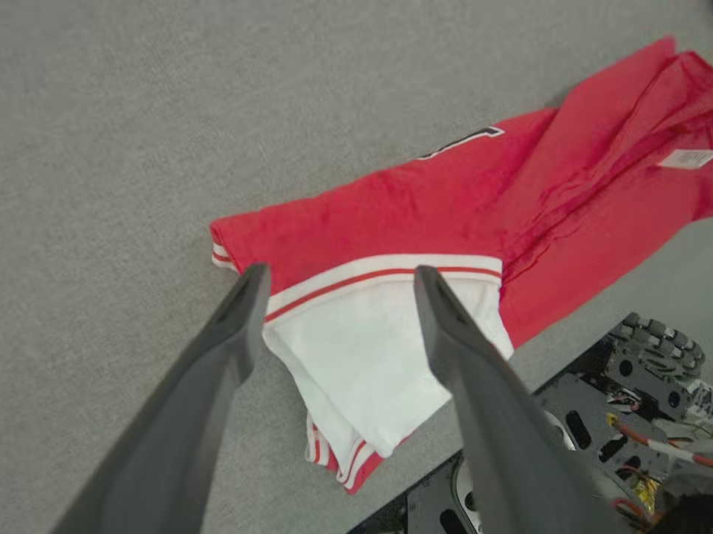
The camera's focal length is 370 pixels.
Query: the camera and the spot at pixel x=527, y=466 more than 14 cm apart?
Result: No
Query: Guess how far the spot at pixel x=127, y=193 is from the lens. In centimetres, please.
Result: 22.1 cm
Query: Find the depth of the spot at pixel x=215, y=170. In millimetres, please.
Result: 236 mm
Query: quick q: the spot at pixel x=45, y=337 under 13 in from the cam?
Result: Yes
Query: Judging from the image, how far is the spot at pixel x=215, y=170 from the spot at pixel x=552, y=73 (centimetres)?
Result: 30.0 cm
